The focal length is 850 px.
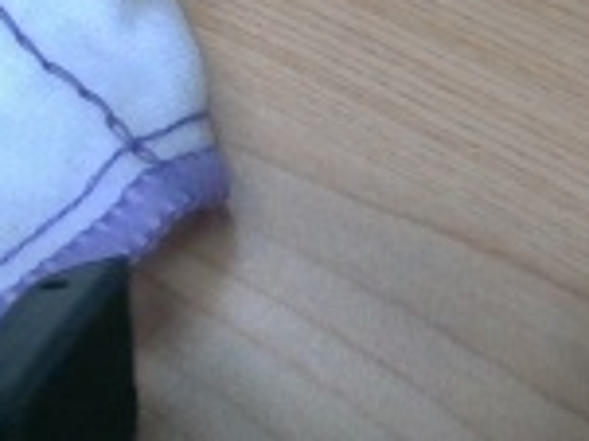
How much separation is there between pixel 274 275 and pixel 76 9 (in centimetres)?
4.6

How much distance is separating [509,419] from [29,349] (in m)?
0.061

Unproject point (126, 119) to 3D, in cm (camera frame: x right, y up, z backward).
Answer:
(-2.2, 1.3, -11.2)

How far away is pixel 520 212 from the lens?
0.121 metres

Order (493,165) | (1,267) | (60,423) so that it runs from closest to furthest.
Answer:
(60,423), (1,267), (493,165)

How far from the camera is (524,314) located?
0.367 feet

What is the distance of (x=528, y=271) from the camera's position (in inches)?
4.55

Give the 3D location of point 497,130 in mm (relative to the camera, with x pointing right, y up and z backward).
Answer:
(31, 13, -129)

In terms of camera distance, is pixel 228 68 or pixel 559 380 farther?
pixel 228 68

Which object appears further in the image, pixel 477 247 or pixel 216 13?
pixel 216 13

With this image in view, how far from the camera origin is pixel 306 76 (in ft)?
0.445

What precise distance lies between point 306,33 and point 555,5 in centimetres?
4.2

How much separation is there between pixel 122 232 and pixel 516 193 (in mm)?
56

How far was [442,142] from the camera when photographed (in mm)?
128

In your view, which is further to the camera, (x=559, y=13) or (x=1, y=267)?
(x=559, y=13)

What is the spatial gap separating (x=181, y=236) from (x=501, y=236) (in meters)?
0.045

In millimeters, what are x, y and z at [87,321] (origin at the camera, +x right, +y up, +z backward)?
(-19, -9, -79)

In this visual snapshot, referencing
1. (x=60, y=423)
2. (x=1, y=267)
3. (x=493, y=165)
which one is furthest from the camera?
(x=493, y=165)

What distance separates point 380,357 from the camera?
0.109m

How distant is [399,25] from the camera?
5.57 inches

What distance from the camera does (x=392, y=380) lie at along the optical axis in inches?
4.22

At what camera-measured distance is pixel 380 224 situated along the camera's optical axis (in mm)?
120

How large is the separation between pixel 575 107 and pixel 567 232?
0.91 inches
